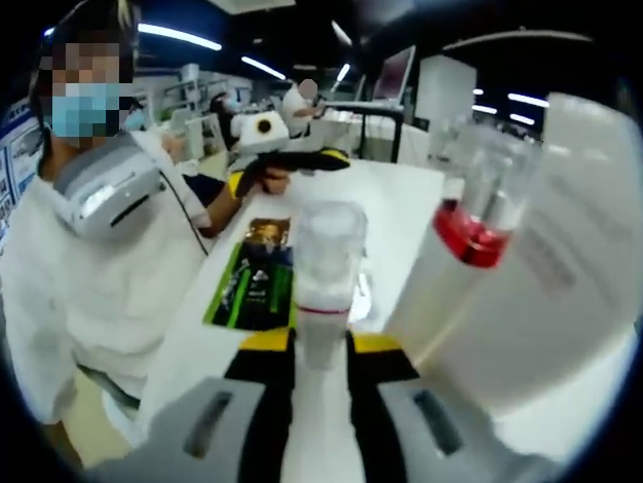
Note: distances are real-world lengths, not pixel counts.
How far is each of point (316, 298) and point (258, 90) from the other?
5.766m

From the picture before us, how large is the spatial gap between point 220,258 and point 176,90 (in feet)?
18.273

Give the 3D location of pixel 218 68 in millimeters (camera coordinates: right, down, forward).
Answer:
(-2459, -4114, 3431)

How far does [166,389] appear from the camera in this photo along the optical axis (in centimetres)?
10.5

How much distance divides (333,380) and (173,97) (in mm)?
5688

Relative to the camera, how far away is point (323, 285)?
0.089 meters

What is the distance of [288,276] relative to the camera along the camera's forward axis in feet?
0.713

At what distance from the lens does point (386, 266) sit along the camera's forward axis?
0.240 m

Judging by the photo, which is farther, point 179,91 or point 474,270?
point 179,91

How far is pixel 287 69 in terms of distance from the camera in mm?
3867

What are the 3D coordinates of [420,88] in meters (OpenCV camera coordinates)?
(2.070, -3.144, 3.280)

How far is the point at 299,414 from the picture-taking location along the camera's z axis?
0.112 metres

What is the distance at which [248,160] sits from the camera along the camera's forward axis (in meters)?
0.292

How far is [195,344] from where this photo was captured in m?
0.145

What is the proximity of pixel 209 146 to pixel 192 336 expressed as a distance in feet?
14.273

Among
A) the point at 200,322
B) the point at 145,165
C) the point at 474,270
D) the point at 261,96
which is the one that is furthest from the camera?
the point at 261,96

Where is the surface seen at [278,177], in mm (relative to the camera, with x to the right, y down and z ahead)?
(-73, -109, 351)

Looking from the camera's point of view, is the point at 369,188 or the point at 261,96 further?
the point at 261,96

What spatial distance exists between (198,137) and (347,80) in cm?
353.1

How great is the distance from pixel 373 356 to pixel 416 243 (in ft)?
0.762

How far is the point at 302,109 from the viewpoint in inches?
67.73

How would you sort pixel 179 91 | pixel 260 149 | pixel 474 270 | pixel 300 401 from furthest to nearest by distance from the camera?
pixel 179 91
pixel 260 149
pixel 300 401
pixel 474 270

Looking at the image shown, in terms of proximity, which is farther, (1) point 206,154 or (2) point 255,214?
(1) point 206,154
